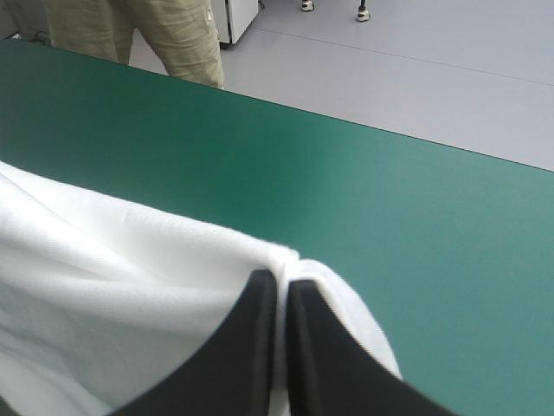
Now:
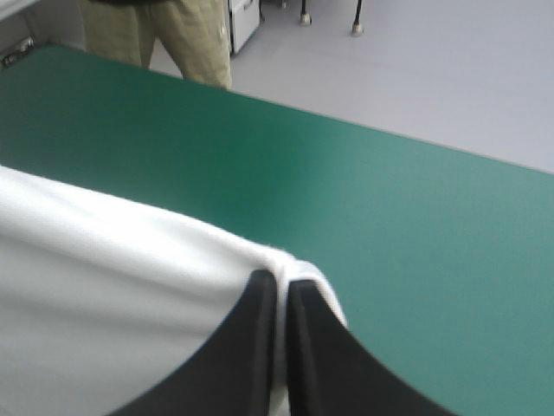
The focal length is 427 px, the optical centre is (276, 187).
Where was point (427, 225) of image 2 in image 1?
[460, 255]
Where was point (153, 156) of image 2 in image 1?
[120, 170]
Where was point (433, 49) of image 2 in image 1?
[445, 34]
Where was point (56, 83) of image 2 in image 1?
[14, 83]
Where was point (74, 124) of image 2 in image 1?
[28, 132]
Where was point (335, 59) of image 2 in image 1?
[340, 47]
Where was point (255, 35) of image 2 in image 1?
[255, 23]
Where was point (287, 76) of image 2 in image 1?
[289, 66]
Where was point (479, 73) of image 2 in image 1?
[496, 57]
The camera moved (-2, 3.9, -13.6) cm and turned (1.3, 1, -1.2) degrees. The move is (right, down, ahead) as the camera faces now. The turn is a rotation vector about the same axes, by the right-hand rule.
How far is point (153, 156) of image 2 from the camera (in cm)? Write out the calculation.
Match in image 1: (120, 170)
Lens distortion: small
Corrected for the turn = (120, 170) rotated by (-1.3, -1, 1.2) degrees = (112, 176)
Parallax in x = 112 - 153 = -41 px
Pixels from centre = 112 - 276 = -164 px
Depth = (focal length · move right - pixels from centre · move ahead) / parallax = (427 · (-2) - (-164) · (-13.6)) / (-41) = (-854 - 2230.4) / (-41) = -3084.4 / (-41) = 75.2 cm
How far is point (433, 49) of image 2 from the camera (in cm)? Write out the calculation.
Match in image 1: (445, 34)
Lens distortion: small
Corrected for the turn = (445, 34) rotated by (-1.3, -1, 1.2) degrees = (438, 49)
Parallax in x = 438 - 433 = 5 px, too small to triangulate
Estimated depth ≈ 270.9 cm
